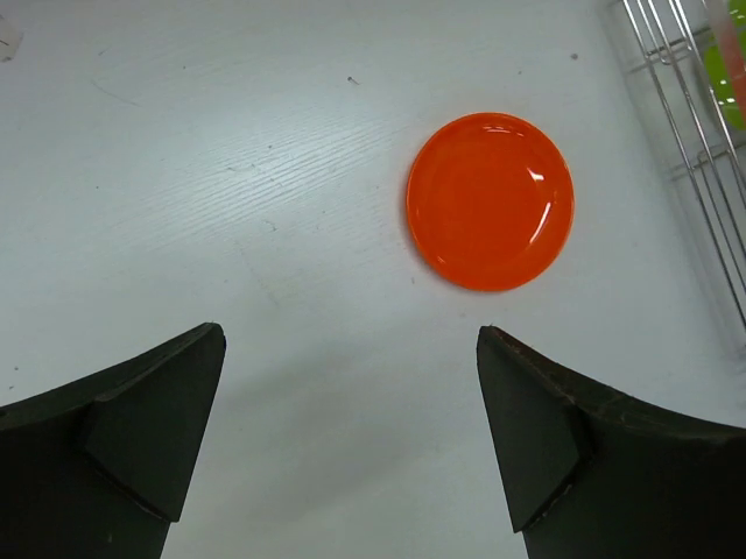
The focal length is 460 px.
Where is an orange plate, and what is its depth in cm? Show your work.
Position in the image: (488, 200)
Edge pixels: (488, 112), (488, 291)
Apparent size = 291 − 112 = 179 px
Real size ≈ 15.2 cm
Distance from the camera = focal length × real size ÷ apparent size = 460 × 15.2 ÷ 179 = 39.1 cm
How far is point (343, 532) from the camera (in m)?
0.397
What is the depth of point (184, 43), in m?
0.359
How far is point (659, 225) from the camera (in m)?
0.430
